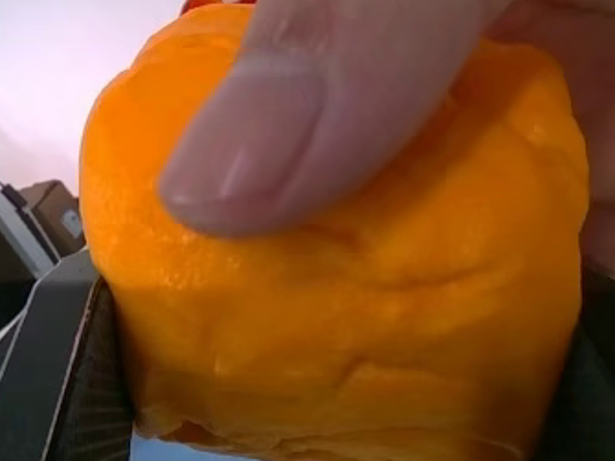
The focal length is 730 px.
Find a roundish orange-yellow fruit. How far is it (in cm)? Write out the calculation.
Location: (358, 269)
Opposite edges: (80, 206), (579, 283)
Size in the image = sqrt((579 - 80)**2 + (283 - 206)**2) = 505 px
Actual size ~ 5.2 cm
Depth = focal length * actual size / size in the image = 730 * 5.2 / 505 = 7.5 cm
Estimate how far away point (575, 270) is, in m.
0.071
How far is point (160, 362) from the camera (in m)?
0.077
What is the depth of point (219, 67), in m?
0.078
